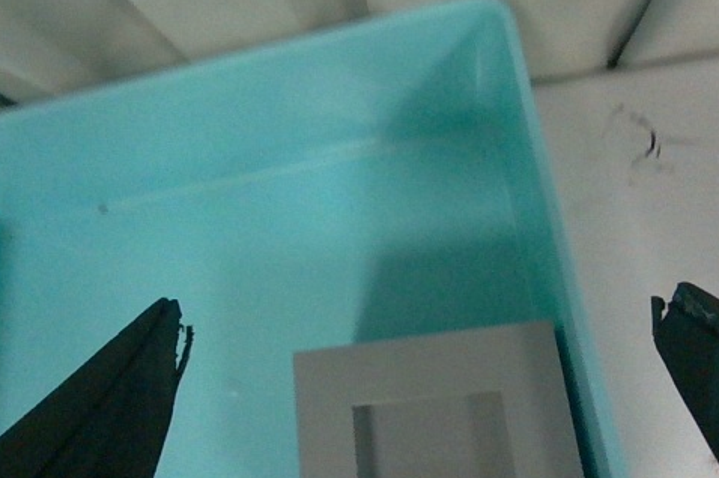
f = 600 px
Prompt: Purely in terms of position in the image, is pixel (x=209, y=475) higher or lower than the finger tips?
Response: lower

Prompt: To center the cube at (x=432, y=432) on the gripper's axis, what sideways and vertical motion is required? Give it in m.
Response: right: 0.02 m / down: 0.11 m

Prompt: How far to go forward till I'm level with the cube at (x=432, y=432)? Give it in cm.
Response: roughly 5 cm

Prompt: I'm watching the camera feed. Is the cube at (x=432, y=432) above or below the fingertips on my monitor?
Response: below

